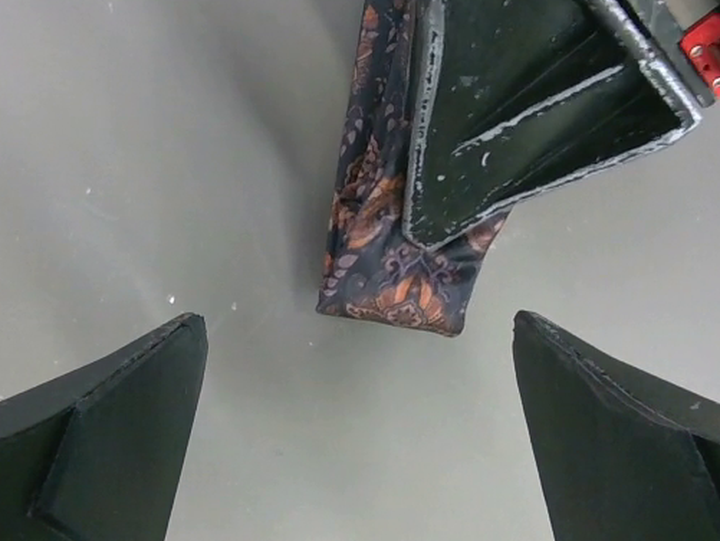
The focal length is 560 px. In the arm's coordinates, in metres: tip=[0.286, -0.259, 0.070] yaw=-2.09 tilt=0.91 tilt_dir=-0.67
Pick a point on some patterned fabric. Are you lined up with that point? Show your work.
Patterned fabric: at (382, 279)
Where the gripper would land, going straight down: (337, 316)
Gap right in the picture ≈ 0.015 m
Gap up in the picture ≈ 0.013 m
Picture right, in the arm's axes = (cos(yaw), sin(yaw)) = (cos(-2.09), sin(-2.09)) = (-0.496, -0.868)
Picture up, in the arm's axes = (-sin(yaw), cos(yaw)) = (0.868, -0.496)
Move = gap right × picture right + gap up × picture up = 0.015 × (-0.496, -0.868) + 0.013 × (0.868, -0.496) = (0.004, -0.019) m
Goal = tip + move = (0.286, -0.259) + (0.004, -0.019) = (0.290, -0.278) m
Length of the move = √(0.004² + (-0.019)²) = 0.019 m
Lined up (within 0.02 m)? 0.019 < 0.02, so yes
